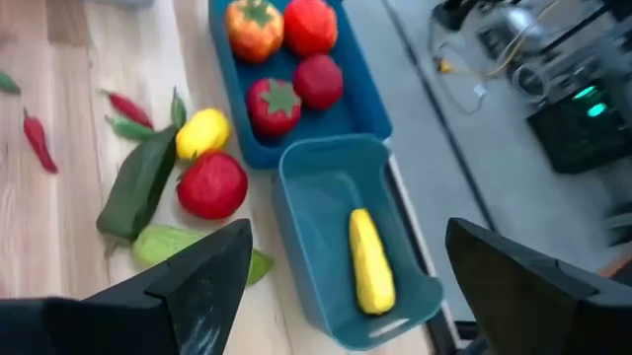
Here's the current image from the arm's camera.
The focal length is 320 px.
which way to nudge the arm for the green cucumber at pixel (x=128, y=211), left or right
Left.
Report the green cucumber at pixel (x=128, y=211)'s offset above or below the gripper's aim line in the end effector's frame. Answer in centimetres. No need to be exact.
7cm down.
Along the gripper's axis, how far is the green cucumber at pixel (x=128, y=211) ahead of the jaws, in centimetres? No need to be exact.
16cm.
